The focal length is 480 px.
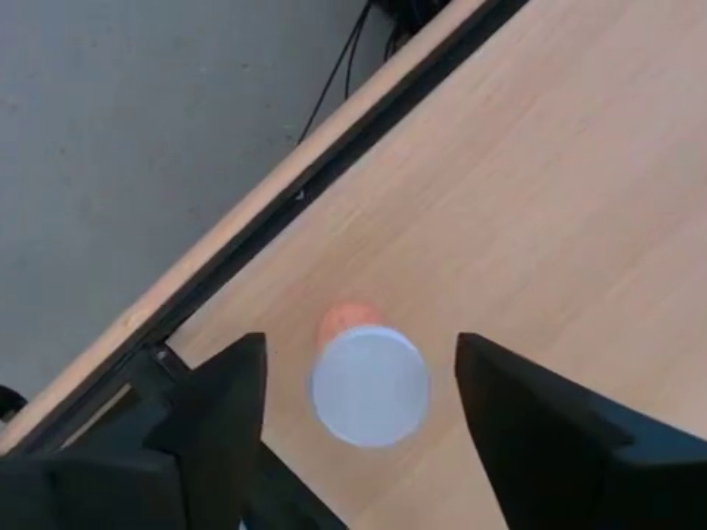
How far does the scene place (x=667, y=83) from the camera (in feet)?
0.536

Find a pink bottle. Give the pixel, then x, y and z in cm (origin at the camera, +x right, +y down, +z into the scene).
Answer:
[367, 379], at (0.3, 2.4, 10.2)

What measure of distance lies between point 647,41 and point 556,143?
4.4cm

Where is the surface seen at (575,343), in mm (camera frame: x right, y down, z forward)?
(76, 27, 168)

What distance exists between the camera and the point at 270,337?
16.0 cm

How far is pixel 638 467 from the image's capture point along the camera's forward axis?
0.052 meters

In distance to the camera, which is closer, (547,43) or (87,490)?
(87,490)

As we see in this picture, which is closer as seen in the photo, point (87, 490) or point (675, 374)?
point (87, 490)

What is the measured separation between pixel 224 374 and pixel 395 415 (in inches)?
1.67

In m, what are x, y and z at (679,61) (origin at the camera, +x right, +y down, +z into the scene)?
(0.108, -0.068, 0.163)

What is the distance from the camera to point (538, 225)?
164 millimetres

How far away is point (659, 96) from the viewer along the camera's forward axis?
0.537ft

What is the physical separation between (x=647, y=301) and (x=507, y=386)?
11.7 centimetres

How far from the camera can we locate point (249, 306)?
159 millimetres

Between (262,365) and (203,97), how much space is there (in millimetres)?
645

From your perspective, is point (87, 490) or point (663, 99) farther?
point (663, 99)

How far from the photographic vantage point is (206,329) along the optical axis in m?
0.159

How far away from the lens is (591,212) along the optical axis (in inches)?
6.50
